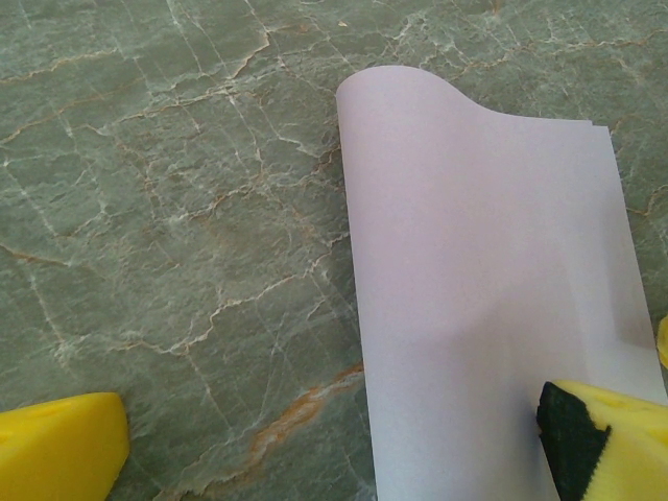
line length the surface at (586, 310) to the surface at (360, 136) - 3.1 inches.
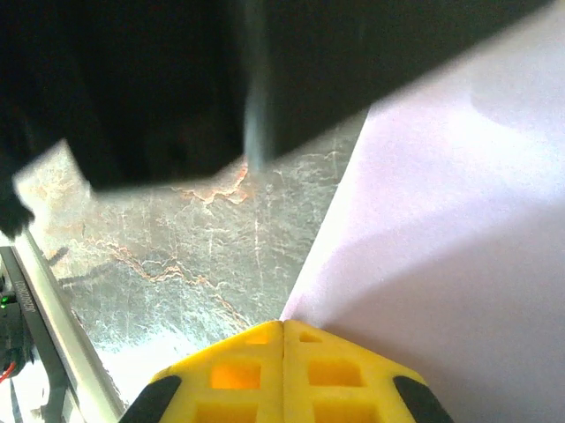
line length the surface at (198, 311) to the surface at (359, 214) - 3.0 inches.
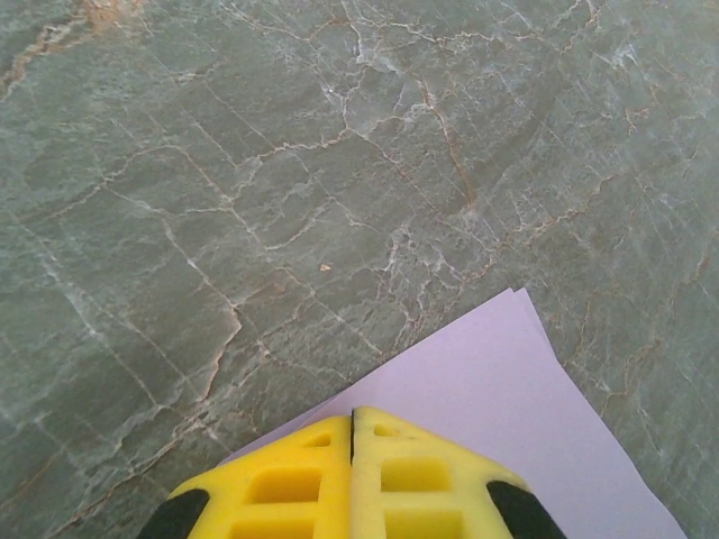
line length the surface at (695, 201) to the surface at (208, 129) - 8.3 inches.
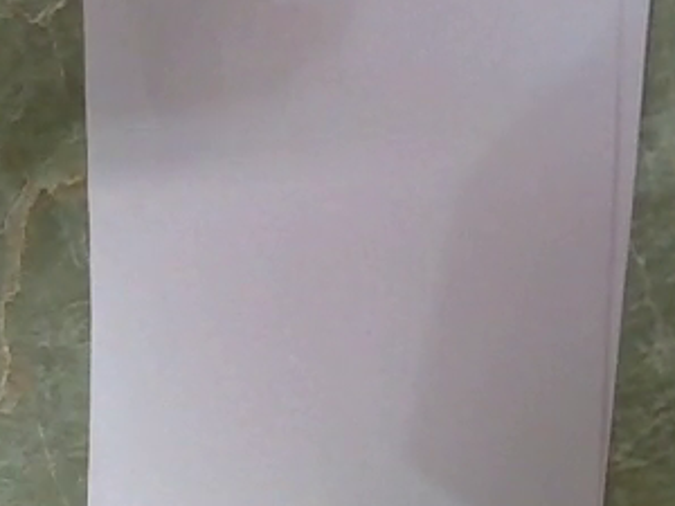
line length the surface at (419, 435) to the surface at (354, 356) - 0.6 inches.
